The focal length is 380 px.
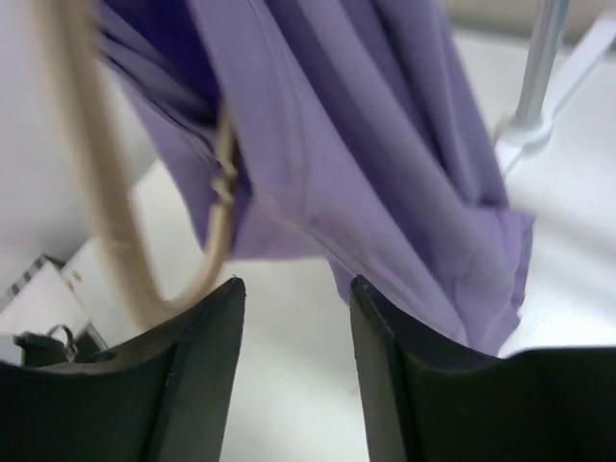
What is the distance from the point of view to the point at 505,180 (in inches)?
17.46

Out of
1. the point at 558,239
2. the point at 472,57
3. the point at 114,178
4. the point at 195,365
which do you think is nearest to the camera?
the point at 195,365

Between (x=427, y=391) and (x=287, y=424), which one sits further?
(x=287, y=424)

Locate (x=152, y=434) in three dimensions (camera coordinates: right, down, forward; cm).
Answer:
(-2.7, 3.4, 6.4)

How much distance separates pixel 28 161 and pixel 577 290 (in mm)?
785

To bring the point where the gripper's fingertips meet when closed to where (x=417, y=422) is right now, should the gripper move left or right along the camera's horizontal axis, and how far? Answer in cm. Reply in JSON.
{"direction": "right", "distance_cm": 2.2}

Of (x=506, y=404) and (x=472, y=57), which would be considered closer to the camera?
(x=506, y=404)

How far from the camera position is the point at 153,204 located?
0.660m

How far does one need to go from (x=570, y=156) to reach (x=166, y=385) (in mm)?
498

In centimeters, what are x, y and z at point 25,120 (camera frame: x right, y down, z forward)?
(-44.2, -17.6, 58.4)

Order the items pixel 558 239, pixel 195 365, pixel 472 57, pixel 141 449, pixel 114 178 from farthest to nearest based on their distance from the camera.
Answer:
1. pixel 472 57
2. pixel 558 239
3. pixel 114 178
4. pixel 195 365
5. pixel 141 449

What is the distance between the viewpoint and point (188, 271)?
560 mm

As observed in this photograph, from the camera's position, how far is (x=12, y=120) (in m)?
0.573

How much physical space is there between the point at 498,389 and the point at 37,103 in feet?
2.407

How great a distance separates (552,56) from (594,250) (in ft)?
0.639

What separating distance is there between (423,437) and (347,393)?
371mm

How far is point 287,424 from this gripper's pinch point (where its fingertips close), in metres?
0.324

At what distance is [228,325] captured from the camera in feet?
0.390

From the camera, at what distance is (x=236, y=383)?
0.455 meters

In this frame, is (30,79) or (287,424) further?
(30,79)

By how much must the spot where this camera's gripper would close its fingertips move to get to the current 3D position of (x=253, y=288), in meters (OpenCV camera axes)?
(-0.069, 0.053, 0.357)

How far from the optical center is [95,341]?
1.863ft

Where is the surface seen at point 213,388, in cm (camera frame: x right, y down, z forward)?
(-2.6, 4.1, 10.1)

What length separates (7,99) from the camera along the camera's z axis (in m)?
0.556

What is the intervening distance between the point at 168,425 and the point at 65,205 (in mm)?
762

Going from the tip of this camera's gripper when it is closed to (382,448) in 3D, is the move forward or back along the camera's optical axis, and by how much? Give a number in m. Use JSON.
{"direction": "back", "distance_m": 0.065}

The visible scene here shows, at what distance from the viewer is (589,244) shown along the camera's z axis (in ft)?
1.253
